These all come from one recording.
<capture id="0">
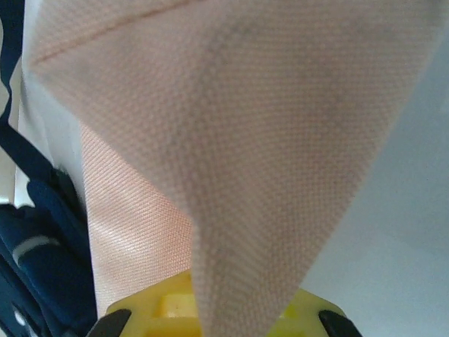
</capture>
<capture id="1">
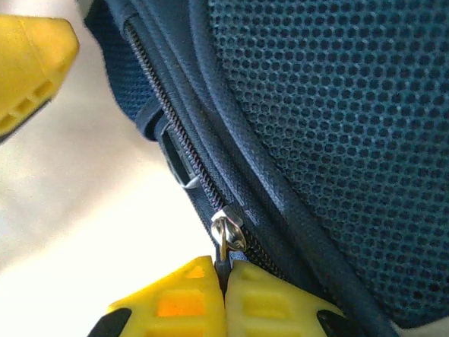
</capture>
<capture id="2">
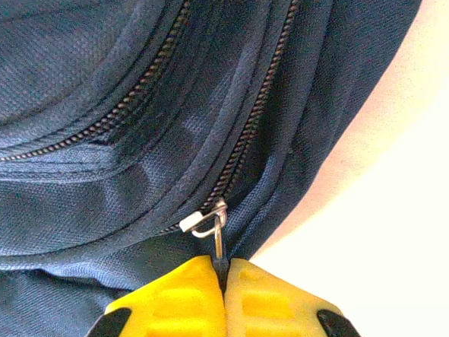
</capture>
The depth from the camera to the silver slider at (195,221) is 10.3 centimetres.
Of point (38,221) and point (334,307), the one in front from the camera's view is point (334,307).
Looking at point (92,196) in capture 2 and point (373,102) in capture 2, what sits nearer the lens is point (92,196) in capture 2.
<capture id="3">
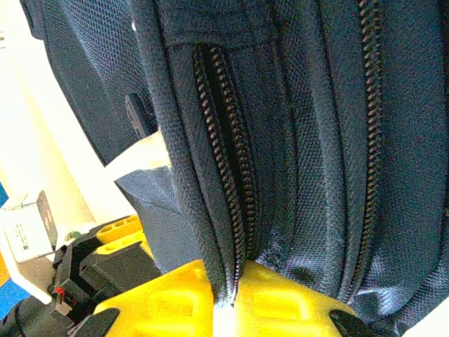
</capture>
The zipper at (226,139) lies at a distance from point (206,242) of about 2.7 centimetres.
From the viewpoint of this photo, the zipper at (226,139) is 7.7 centimetres away.
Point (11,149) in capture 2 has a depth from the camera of 8.1 centimetres.
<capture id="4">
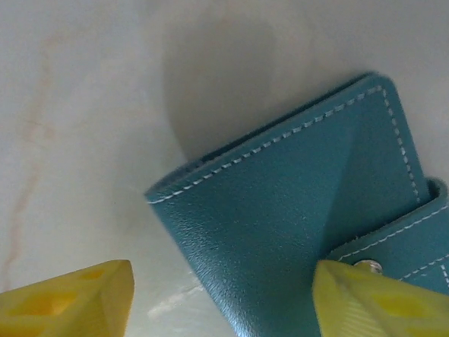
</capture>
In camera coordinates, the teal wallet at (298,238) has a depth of 9.2 centimetres.
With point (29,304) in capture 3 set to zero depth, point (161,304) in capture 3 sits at -15.2 centimetres.
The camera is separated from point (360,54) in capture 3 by 7.3 centimetres.
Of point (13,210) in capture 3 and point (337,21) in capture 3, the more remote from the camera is point (13,210) in capture 3.
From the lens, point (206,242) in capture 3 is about 7.8 centimetres away.
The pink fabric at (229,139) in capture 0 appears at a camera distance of 5.8 centimetres.
